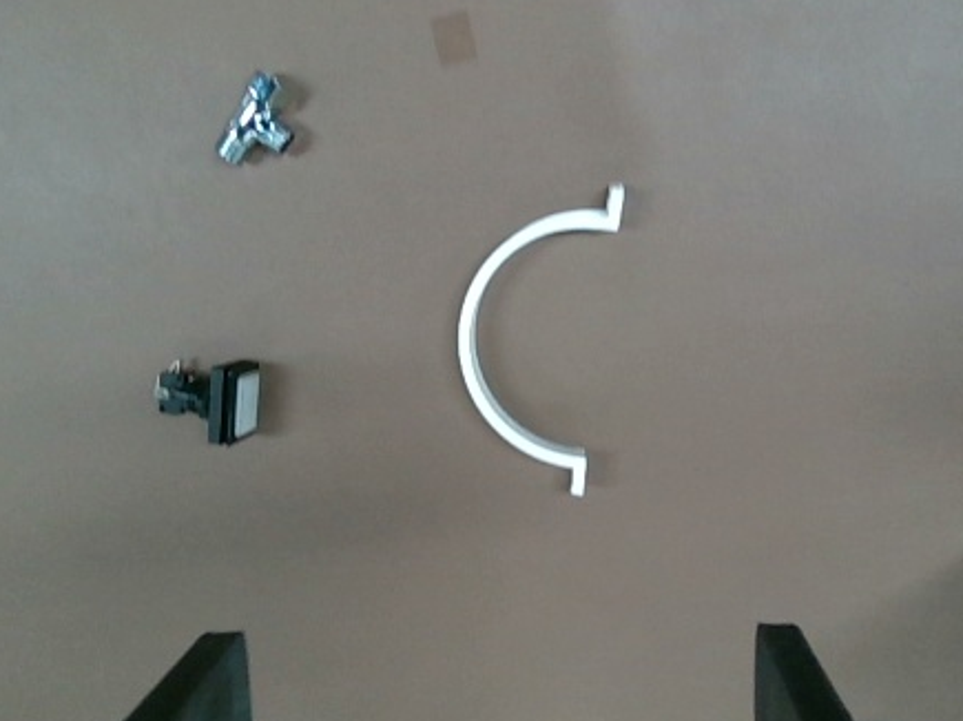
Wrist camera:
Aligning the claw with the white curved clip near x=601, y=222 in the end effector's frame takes 3 cm right and 9 cm up.
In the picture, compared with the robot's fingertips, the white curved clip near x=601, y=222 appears higher.
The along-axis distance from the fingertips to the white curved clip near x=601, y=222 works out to 37 cm.
